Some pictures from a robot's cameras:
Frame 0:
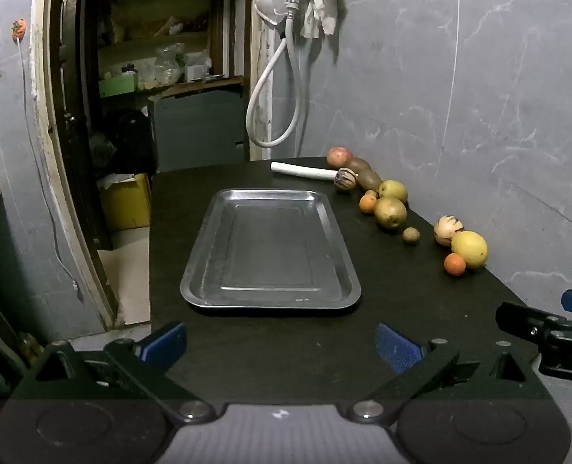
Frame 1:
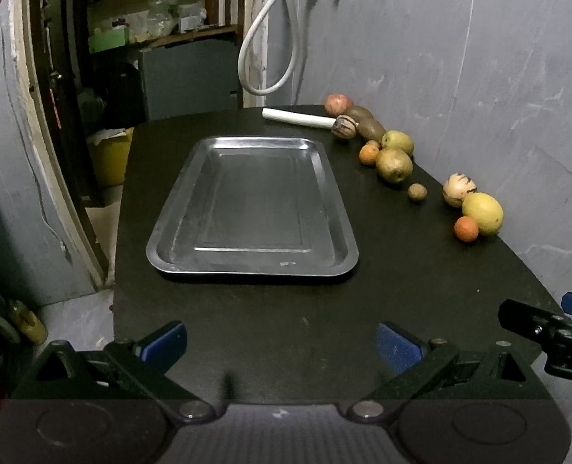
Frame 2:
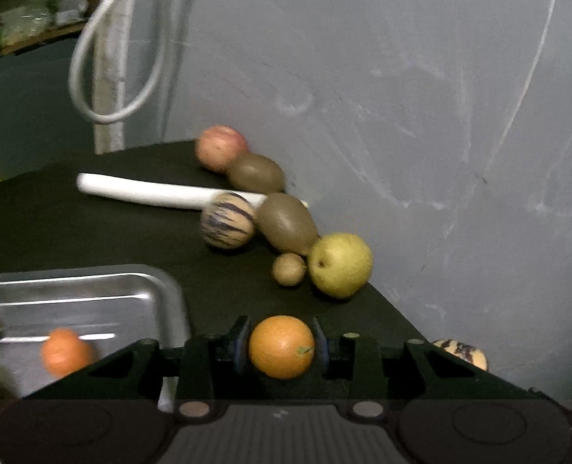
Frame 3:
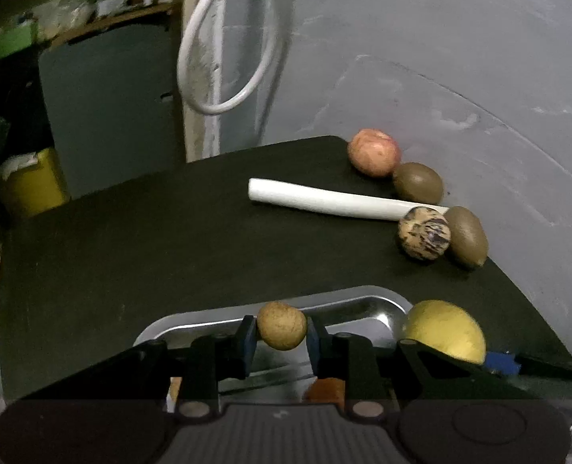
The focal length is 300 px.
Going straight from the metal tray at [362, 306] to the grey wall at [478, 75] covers 279 millimeters.
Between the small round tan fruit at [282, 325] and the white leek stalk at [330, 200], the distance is 178 millimeters.
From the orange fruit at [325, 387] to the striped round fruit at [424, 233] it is 162 millimeters.
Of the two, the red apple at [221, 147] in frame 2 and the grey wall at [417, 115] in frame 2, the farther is the red apple.
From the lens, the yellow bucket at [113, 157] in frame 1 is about 1529 millimeters away.
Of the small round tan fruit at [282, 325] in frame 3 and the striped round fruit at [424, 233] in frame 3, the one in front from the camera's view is the small round tan fruit.
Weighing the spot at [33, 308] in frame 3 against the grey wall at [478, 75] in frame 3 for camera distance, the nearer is the spot at [33, 308] in frame 3.
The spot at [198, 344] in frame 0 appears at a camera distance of 272 millimeters.
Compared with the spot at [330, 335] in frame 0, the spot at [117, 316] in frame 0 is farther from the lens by 885 millimeters.
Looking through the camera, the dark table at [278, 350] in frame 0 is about 275 millimeters away.
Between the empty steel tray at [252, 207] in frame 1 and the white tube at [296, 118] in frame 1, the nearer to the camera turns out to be the empty steel tray.
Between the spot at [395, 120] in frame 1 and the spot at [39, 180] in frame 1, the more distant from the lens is the spot at [39, 180] in frame 1.
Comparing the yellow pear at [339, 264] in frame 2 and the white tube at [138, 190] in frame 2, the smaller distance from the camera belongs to the yellow pear.
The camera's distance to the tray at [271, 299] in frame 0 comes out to 336 millimeters.
